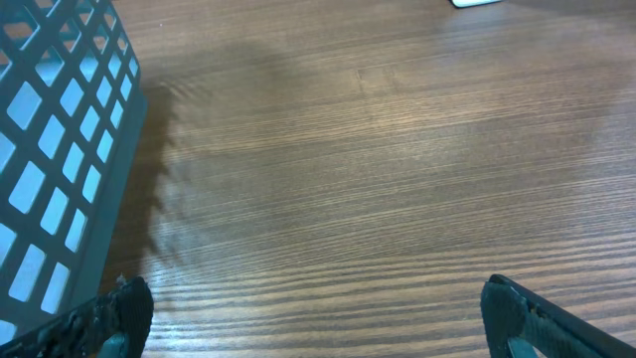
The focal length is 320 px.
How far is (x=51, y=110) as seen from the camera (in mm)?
187

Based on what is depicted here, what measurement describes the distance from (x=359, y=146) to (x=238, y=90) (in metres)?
0.158

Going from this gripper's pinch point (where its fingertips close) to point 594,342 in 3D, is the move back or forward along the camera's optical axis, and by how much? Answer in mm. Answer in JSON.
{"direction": "back", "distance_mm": 35}

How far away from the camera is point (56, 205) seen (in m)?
0.193

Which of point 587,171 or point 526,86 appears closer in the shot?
point 587,171

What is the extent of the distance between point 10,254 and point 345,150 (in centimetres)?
22.9

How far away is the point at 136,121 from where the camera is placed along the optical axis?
12.21 inches

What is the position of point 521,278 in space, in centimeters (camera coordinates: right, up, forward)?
(13.4, -6.6, 21.3)

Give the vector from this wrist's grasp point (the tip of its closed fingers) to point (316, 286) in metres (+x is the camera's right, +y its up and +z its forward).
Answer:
(-0.001, -0.040, 0.126)

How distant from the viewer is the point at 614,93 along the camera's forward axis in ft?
1.013

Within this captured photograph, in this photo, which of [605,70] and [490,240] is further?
[605,70]

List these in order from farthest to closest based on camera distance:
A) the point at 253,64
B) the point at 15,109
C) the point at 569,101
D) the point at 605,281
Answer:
the point at 253,64 > the point at 569,101 > the point at 605,281 > the point at 15,109

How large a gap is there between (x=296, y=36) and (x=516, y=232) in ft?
1.108

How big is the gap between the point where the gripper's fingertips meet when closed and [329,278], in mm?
134

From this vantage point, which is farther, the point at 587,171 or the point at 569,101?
the point at 569,101

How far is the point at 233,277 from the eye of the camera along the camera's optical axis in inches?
9.04

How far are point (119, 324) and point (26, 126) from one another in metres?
0.153

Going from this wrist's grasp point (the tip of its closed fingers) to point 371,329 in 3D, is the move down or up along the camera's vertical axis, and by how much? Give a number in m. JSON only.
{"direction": "down", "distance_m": 0.060}

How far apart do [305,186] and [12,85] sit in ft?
0.619

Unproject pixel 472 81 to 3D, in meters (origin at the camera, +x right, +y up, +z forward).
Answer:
(0.160, 0.104, 0.336)

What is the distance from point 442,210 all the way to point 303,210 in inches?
4.26

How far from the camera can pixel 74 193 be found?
8.10 inches

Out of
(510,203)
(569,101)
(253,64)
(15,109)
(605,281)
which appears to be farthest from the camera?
(253,64)

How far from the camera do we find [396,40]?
392mm

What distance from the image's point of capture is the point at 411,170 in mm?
274

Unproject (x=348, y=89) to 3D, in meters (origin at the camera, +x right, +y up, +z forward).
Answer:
(0.030, 0.096, 0.344)

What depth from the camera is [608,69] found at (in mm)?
331
